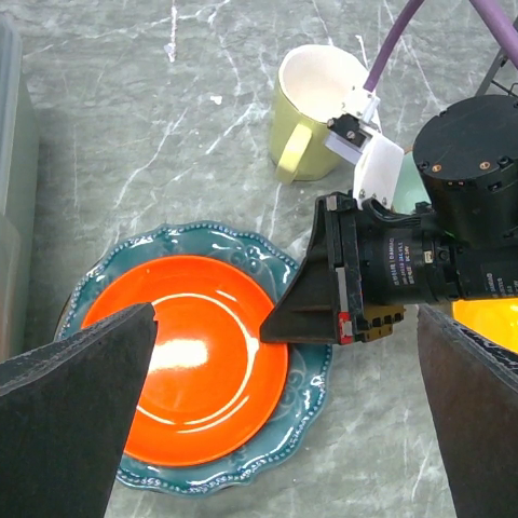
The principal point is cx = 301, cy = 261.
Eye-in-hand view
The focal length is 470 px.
[request] Taking the point where the gripper's fingers meet when closed as the origin, give the x, y, z location of the yellow mug in inches along the camera axes, x right, y up, z backward.
[reply] (0.9, 7.2, -10.0)
